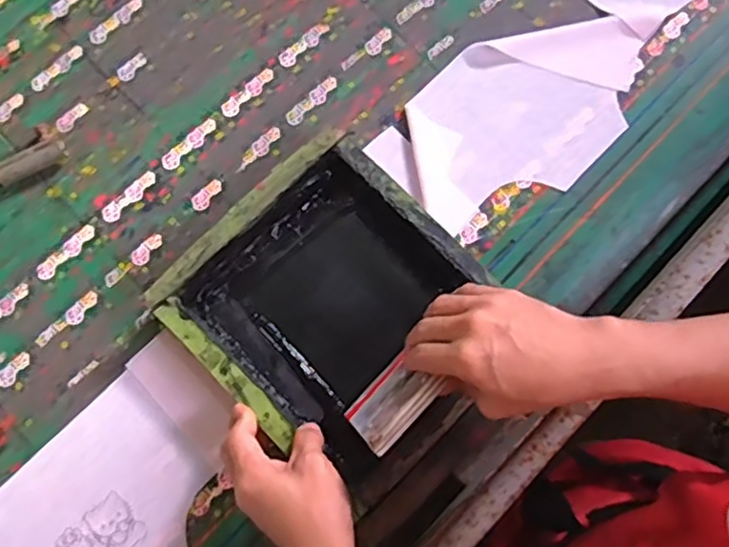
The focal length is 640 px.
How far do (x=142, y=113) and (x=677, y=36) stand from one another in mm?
537

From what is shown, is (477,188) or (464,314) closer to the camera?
(464,314)

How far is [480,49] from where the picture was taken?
0.625m

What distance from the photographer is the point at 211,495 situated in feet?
1.791

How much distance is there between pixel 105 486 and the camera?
0.555 metres

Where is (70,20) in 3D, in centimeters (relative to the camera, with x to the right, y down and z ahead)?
(-29.4, -25.4, 66.3)

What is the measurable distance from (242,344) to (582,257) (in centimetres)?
32.1

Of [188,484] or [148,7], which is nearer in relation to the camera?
[188,484]

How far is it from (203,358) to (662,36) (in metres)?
0.540

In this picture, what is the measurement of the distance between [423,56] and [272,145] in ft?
0.576

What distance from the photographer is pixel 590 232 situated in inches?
22.95

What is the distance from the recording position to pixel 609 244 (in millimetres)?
581

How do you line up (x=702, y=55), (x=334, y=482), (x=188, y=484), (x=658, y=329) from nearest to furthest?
(x=658, y=329) < (x=334, y=482) < (x=188, y=484) < (x=702, y=55)

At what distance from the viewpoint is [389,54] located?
63.6 cm

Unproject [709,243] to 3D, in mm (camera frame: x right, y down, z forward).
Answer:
(326, -28, 580)

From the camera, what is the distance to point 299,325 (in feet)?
1.855

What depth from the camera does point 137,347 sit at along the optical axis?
1.916ft

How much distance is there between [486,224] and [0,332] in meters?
0.452

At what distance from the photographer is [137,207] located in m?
0.616

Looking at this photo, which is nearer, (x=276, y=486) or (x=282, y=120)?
(x=276, y=486)

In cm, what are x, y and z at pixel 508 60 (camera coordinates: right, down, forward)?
(14.3, -21.1, 62.2)

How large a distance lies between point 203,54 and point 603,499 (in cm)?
57.2

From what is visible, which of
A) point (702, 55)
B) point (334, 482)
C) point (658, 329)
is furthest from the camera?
point (702, 55)
